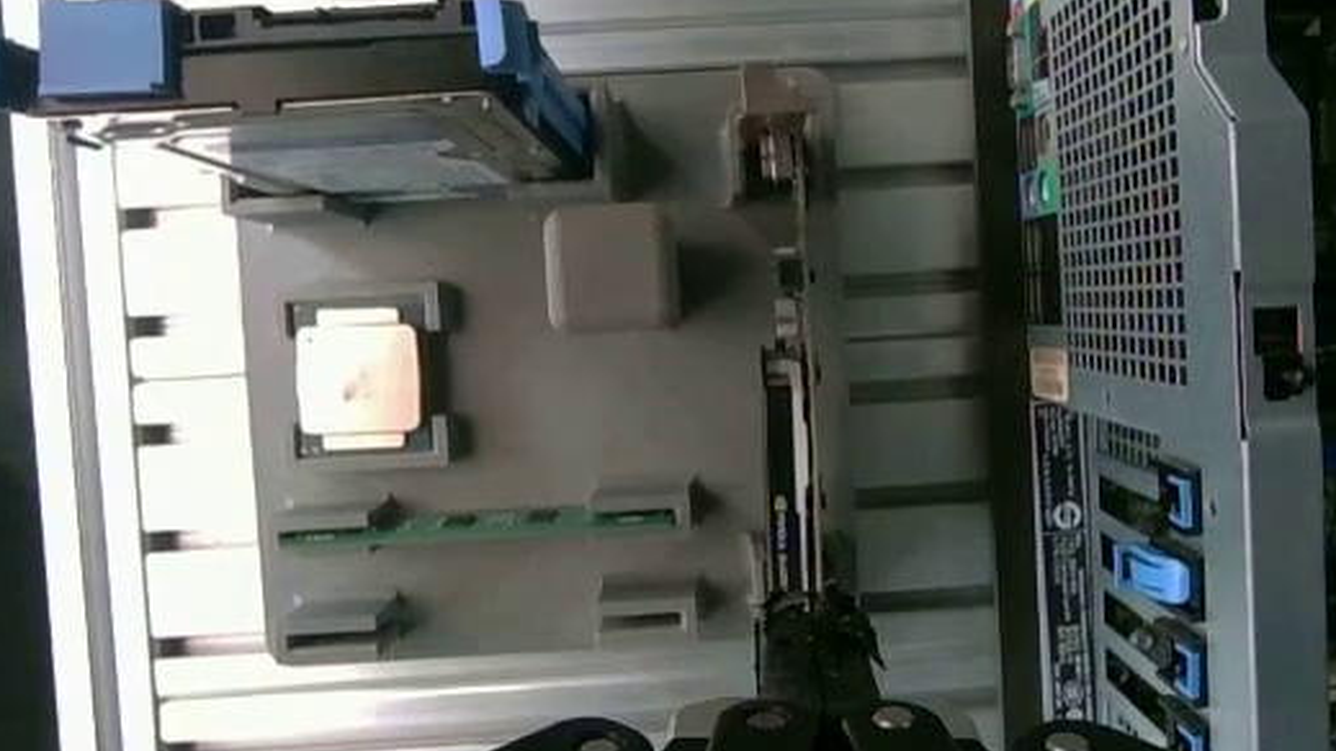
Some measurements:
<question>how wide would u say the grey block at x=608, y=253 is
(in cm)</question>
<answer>3.0</answer>
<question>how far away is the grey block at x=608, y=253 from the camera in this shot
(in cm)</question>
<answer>23.0</answer>
